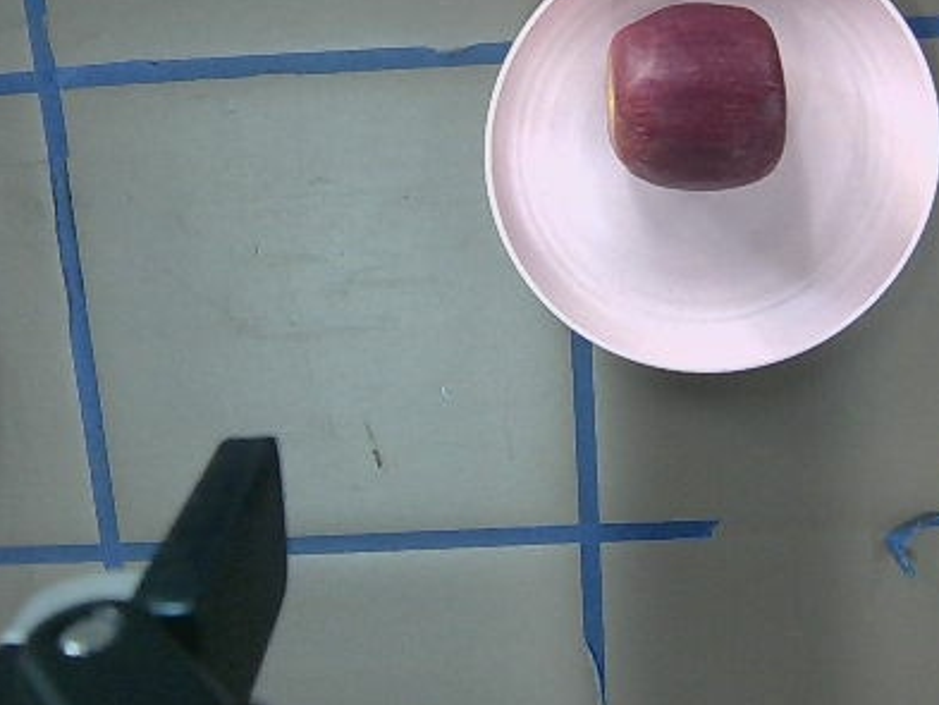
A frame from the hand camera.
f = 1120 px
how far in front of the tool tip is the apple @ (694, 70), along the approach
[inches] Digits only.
11.0
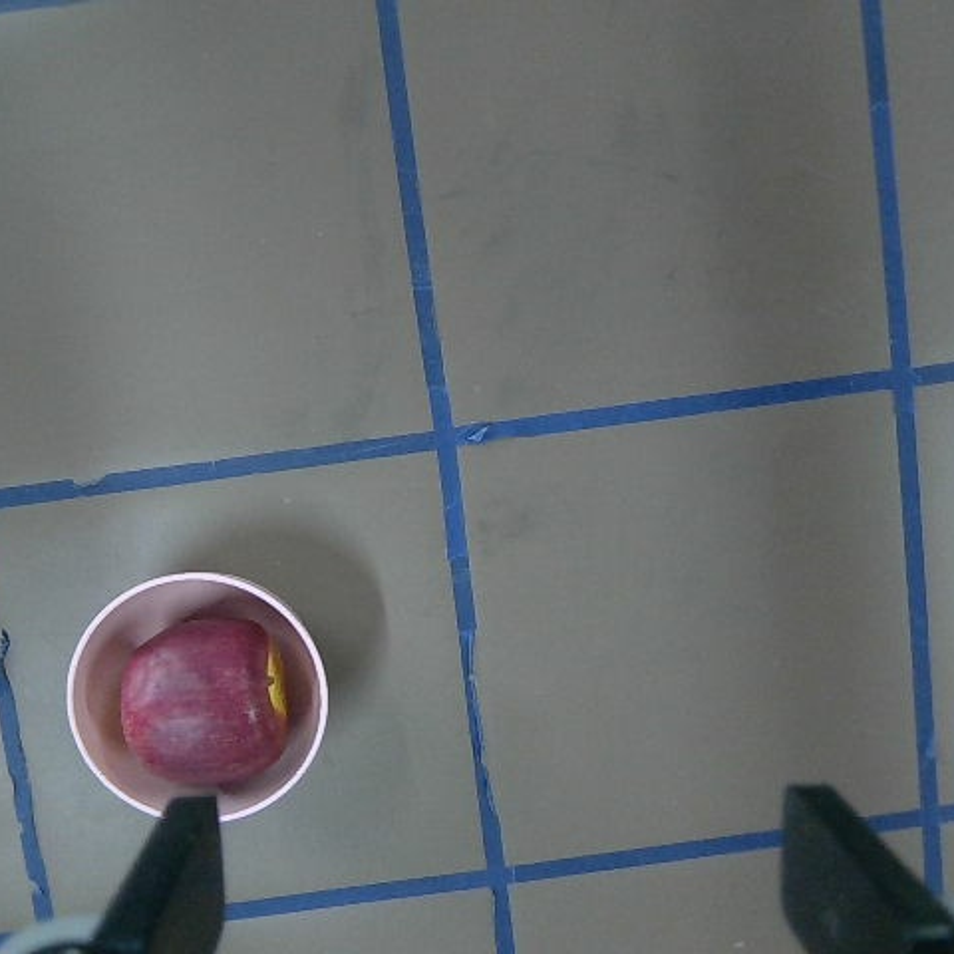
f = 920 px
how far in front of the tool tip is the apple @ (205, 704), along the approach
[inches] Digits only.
10.1
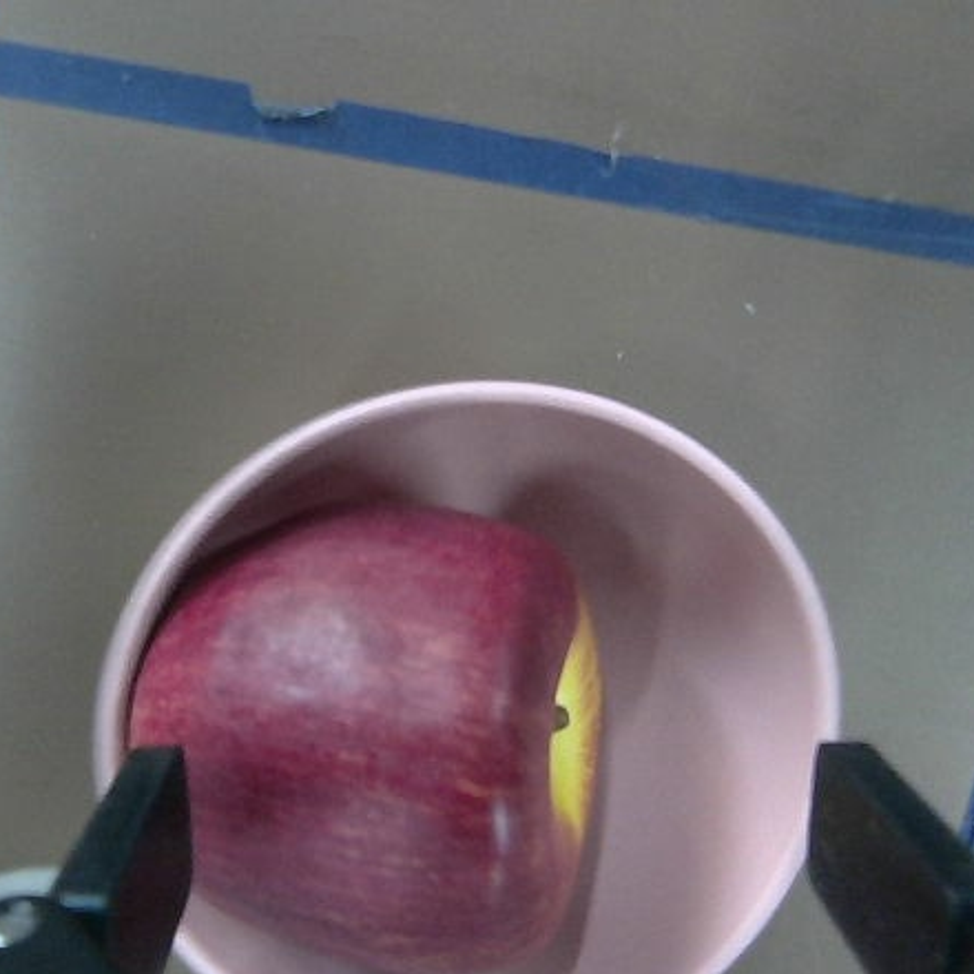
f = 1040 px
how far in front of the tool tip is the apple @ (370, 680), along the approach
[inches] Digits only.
0.3
